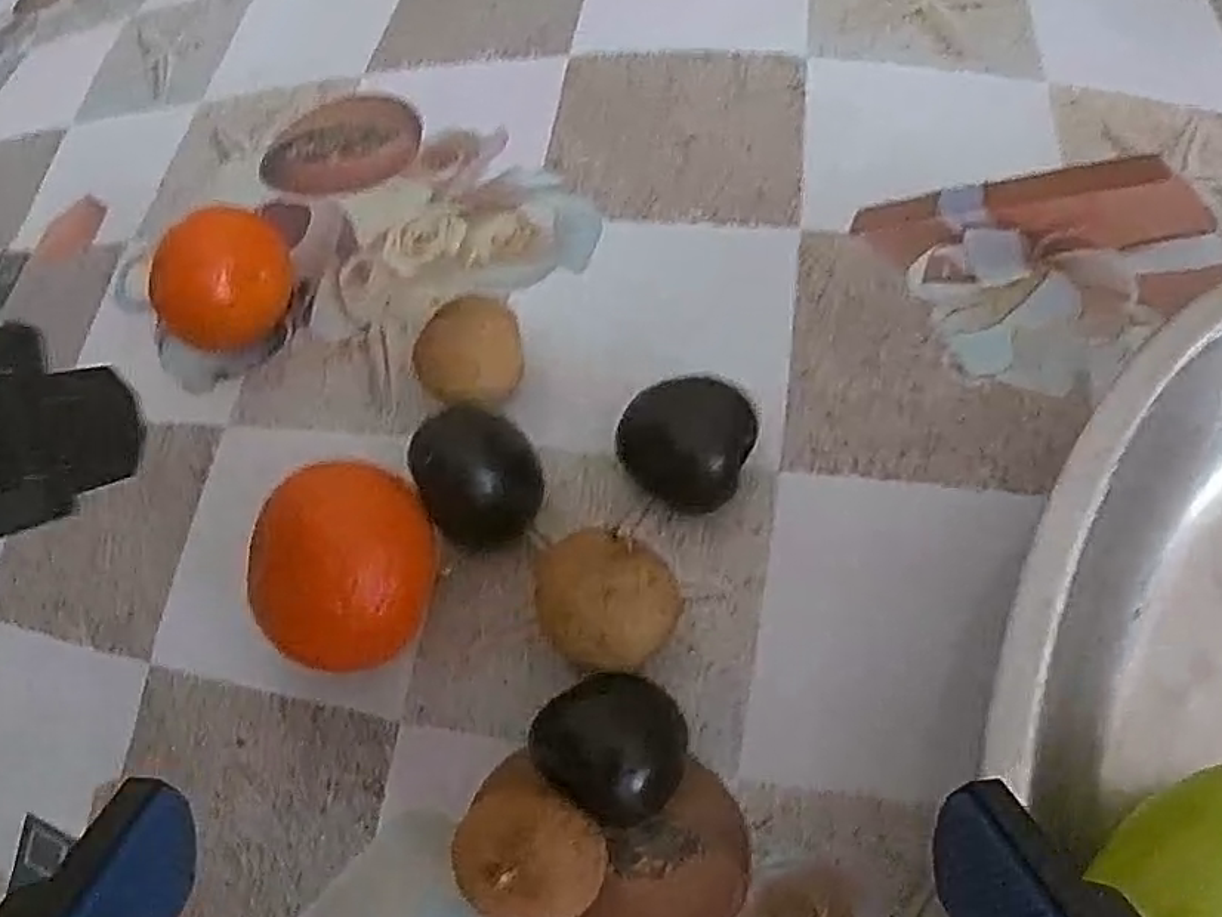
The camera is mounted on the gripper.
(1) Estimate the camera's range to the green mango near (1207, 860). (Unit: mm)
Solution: 104mm.
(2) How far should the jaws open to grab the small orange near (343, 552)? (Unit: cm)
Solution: 3.5cm.
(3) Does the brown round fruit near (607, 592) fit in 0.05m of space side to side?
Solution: Yep.
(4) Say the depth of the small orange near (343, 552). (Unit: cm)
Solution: 15.4cm.
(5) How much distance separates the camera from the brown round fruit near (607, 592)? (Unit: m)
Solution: 0.154m.
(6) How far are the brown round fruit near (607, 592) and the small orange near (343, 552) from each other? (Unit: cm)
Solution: 4.6cm.
